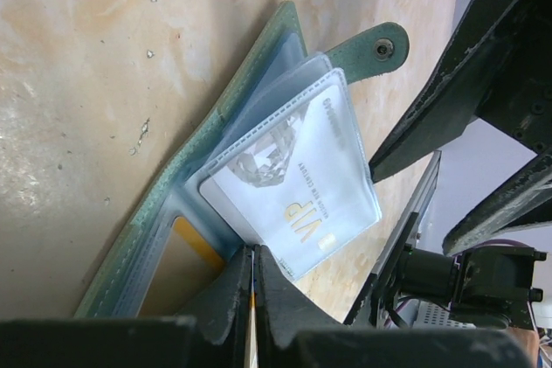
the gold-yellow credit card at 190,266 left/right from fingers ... Left 2.0 centimeters
